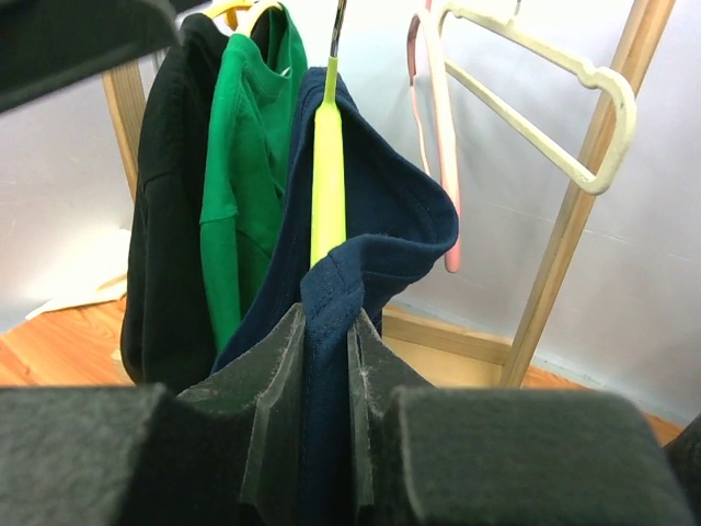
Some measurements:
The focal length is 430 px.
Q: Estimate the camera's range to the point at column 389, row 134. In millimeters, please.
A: Close to 669 mm.
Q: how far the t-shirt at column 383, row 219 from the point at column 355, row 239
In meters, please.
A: ~0.07 m
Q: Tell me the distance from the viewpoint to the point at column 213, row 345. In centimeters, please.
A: Close to 33 cm.
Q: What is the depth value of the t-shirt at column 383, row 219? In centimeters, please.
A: That's 20 cm.
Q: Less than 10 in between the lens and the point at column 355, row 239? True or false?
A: true
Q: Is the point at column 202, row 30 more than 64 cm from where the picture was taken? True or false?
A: false
